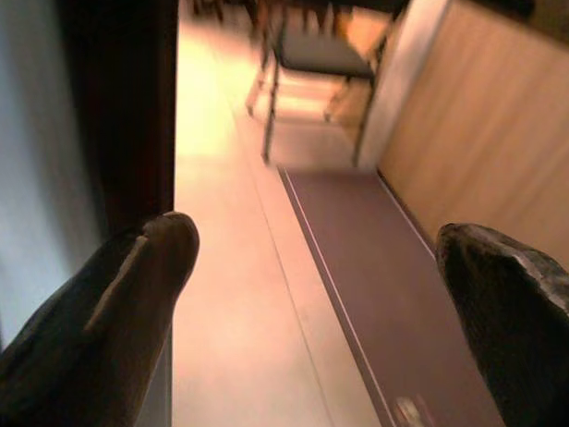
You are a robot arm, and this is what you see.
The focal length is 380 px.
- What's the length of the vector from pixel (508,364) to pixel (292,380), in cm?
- approx 87.6 centimeters
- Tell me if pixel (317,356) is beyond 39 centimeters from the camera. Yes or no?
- Yes
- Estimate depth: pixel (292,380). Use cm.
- About 87.2 centimeters.
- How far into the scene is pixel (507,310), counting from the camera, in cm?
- I'd estimate 7.2 centimeters.
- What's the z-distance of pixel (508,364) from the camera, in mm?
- Looks like 72 millimeters.
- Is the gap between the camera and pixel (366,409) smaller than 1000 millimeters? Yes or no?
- Yes
